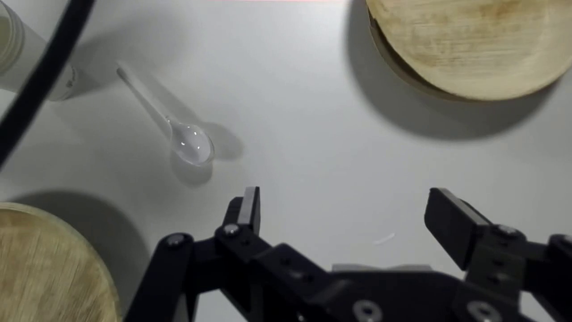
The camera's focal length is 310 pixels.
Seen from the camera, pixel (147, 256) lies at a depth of 33.4 cm.
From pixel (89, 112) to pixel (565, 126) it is 54.1 cm.
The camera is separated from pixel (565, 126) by 34.3 cm.
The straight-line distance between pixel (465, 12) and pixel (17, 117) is 52.0 cm.
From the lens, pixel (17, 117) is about 34.5 cm away.
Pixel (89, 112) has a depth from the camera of 35.4 cm.
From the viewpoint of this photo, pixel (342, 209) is 33.7 cm away.
